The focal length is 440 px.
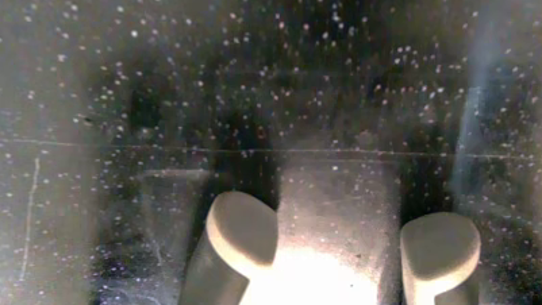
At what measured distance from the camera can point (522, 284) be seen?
0.086 metres

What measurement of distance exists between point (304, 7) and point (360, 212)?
0.037 metres

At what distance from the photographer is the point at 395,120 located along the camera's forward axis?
7.1 cm

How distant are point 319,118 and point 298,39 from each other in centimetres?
1.3

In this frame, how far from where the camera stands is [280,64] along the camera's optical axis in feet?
0.223

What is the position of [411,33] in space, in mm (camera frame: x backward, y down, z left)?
(-65, -18, -21)

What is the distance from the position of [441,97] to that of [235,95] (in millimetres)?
33

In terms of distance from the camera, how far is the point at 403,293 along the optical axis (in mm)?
80

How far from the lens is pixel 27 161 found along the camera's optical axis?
7.8cm

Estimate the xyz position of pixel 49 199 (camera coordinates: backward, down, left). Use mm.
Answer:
(-81, 8, 39)

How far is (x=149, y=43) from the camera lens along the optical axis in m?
0.067

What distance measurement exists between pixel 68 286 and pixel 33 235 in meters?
0.014

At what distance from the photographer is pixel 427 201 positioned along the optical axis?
0.255ft

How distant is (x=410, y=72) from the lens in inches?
2.65

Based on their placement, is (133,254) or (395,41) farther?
(133,254)

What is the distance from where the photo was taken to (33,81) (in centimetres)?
7.1

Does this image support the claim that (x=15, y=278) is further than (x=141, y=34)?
Yes

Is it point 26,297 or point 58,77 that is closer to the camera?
point 58,77

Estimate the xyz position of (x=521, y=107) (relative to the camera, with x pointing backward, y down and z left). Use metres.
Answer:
(-0.069, -0.007, -0.041)

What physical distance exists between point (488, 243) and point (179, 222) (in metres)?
0.060
